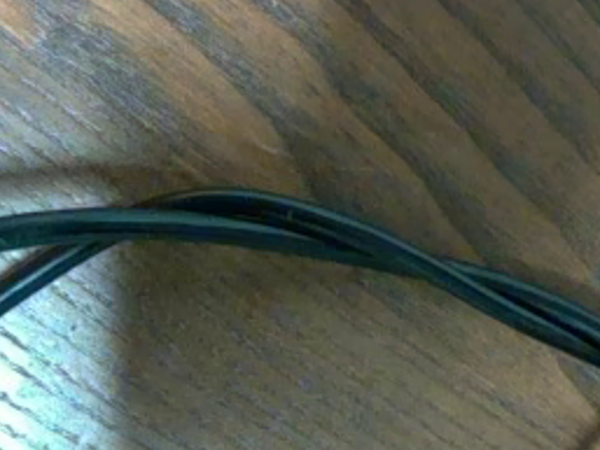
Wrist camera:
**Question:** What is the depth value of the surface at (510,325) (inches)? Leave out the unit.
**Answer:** 5.4

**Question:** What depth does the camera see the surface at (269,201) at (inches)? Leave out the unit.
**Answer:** 5.0

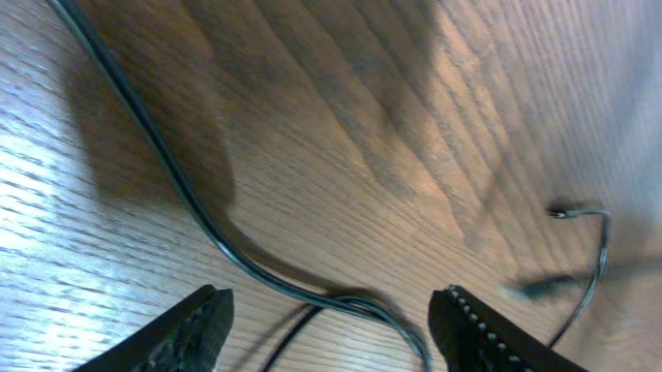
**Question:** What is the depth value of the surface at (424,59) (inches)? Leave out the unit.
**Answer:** 5.3

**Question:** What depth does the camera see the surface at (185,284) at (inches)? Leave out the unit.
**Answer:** 4.7

